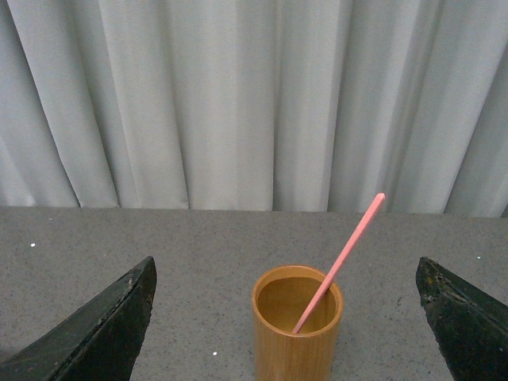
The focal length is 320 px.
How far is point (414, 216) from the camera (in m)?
0.621
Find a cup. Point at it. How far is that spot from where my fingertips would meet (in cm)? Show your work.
Where the fingertips would meet: at (279, 265), depth: about 10.0 cm
Cup: at (288, 356), depth: about 27.1 cm
Forward = object depth - fingertip depth = 27.1 - 10.0 = 17.1 cm
Right of the fingertips: about 2.1 cm
Down from the fingertips: about 11.8 cm
Straight-line distance = sqrt(forward^2 + right^2 + down^2) = sqrt(17.1^2 + 2.1^2 + 11.8^2) = 20.9 cm
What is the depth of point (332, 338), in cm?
27.6
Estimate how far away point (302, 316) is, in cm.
30.9
